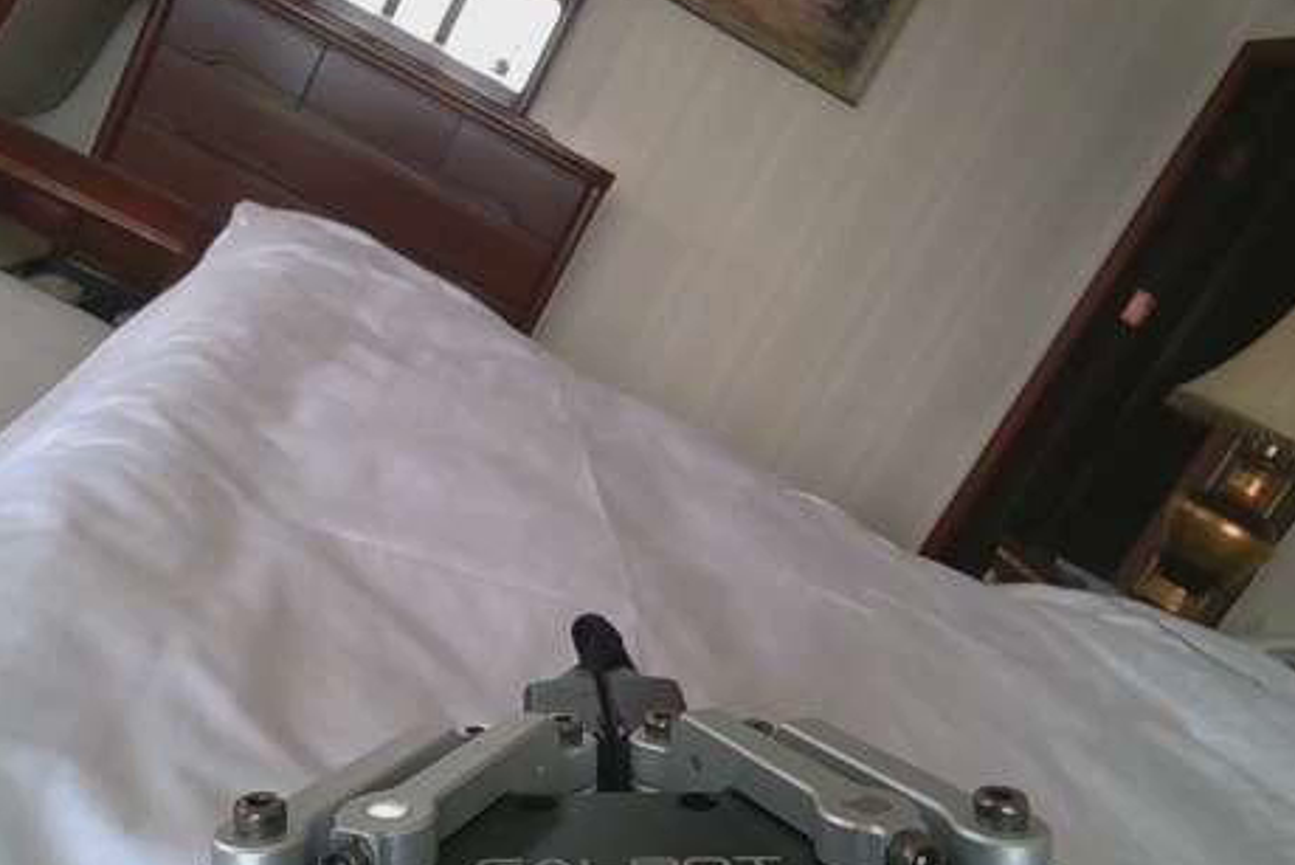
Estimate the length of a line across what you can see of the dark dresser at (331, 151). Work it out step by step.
Physical size ~ 114.9 cm
Edges: (135, 48), (562, 272)
Apparent size = sqrt((562 - 135)**2 + (272 - 48)**2) = 482 px
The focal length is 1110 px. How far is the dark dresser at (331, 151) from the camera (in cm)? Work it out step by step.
Distance = focal length * physical size / apparent size = 1110 * 114.9 / 482 = 264.6 cm
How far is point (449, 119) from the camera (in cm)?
271.3
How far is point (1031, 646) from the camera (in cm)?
120.9
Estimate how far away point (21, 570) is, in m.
0.374
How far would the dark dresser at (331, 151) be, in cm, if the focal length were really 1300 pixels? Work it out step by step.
Distance = focal length * physical size / apparent size = 1300 * 114.9 / 482 = 309.9 cm
